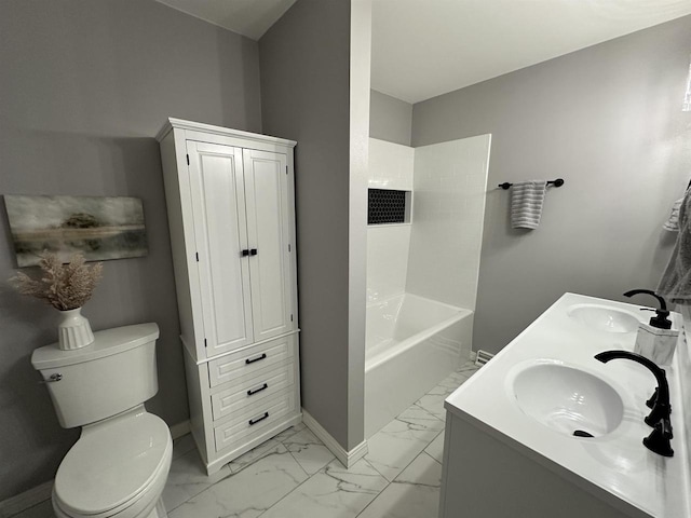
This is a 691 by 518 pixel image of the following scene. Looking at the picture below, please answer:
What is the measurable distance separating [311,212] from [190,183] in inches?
25.3

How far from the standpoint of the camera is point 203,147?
1362mm

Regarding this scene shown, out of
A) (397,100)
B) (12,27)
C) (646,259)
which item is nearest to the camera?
(12,27)

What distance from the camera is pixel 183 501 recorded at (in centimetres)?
144

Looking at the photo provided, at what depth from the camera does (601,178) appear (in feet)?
6.17

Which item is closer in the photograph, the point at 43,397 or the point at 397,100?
the point at 43,397

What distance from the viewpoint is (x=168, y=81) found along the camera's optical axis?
1.59 metres

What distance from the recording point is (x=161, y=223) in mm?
1649

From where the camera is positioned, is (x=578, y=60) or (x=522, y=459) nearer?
(x=522, y=459)

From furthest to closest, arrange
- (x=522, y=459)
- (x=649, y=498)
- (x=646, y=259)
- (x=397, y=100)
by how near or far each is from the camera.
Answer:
1. (x=397, y=100)
2. (x=646, y=259)
3. (x=522, y=459)
4. (x=649, y=498)

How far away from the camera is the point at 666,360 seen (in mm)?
1095

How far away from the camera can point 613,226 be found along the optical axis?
1.87 metres

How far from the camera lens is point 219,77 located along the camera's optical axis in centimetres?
175

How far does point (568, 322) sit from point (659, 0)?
5.75 ft

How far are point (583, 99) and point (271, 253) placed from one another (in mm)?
2375

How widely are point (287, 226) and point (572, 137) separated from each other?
6.95ft

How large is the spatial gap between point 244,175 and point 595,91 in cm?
237

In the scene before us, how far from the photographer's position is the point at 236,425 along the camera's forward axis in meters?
1.67

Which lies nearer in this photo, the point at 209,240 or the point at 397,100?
the point at 209,240

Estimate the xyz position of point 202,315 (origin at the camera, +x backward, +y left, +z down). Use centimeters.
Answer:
(-146, 76, 30)

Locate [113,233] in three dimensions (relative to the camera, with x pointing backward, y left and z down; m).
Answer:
(-1.50, 1.26, -0.14)

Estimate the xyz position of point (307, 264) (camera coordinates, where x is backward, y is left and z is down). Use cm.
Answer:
(-175, 25, 4)

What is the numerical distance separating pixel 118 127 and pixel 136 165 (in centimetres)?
20
